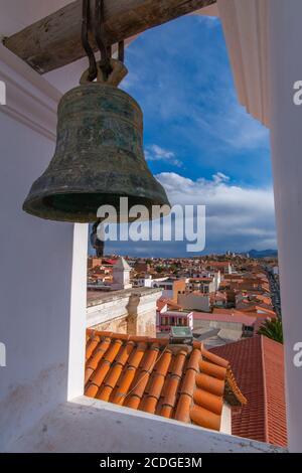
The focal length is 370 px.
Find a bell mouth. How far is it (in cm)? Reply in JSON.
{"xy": [91, 207], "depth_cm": 167.2}
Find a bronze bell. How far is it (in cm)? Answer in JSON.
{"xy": [96, 156], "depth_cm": 130.9}
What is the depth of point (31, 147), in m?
1.623
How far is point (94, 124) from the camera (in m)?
1.361
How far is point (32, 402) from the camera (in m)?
1.625
